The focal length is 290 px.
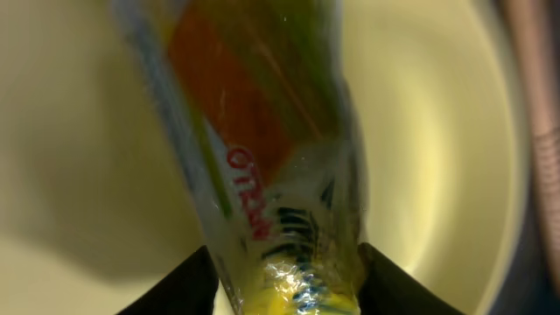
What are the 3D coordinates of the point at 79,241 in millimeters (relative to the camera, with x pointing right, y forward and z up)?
(-66, 91, -27)

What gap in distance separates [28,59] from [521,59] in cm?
14.8

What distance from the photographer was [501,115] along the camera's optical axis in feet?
0.314

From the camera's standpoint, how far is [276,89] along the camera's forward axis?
72 mm

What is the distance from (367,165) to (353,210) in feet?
0.054

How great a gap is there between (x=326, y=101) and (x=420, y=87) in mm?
32

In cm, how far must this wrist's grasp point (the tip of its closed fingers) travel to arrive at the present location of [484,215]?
7.7

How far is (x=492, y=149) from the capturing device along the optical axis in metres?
0.098

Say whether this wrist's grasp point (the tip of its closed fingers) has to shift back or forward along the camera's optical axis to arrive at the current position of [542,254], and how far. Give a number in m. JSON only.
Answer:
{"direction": "forward", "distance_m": 0.018}

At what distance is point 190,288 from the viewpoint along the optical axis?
0.073 meters

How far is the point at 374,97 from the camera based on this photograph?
0.291 ft

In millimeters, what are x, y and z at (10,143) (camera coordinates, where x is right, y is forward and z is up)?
(-78, 81, 4)

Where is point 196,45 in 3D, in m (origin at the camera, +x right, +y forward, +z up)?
(-0.021, 0.071, 0.028)

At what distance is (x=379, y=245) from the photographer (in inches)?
4.02

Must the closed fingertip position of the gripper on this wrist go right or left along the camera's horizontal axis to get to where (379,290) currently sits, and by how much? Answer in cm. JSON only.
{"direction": "right", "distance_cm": 2.3}

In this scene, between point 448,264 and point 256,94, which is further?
point 448,264

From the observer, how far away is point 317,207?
7.6 cm

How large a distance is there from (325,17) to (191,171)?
0.183ft

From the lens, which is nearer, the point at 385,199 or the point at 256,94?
the point at 256,94

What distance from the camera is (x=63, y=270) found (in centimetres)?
9.2

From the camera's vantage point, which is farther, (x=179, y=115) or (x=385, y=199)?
(x=385, y=199)

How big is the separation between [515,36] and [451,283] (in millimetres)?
90

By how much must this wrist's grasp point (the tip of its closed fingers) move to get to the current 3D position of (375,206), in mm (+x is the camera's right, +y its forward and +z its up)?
(33, 4, 17)

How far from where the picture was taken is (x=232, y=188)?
75 mm

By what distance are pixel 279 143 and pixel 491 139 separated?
7.7 cm
